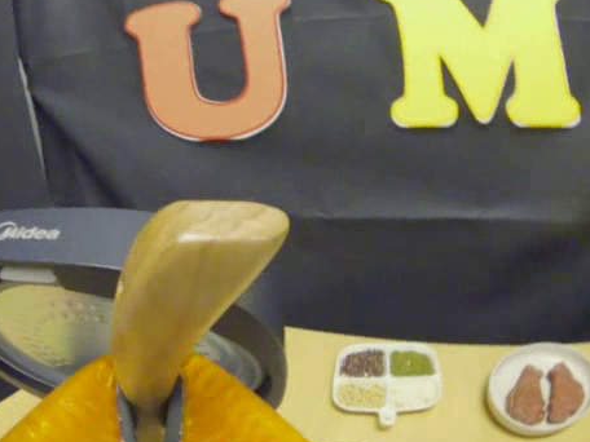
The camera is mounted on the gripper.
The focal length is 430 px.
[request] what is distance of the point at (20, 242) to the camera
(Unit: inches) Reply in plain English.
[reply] The camera sees the point at (20, 242) at a depth of 5.4 inches.
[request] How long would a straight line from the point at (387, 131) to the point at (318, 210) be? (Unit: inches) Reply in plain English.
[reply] Measured in 3D, the distance from the point at (387, 131) to the point at (318, 210) is 7.8 inches.
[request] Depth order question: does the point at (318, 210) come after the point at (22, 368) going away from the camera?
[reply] Yep
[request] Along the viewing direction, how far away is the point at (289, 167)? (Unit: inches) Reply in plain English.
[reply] Looking through the camera, the point at (289, 167) is about 28.7 inches away.
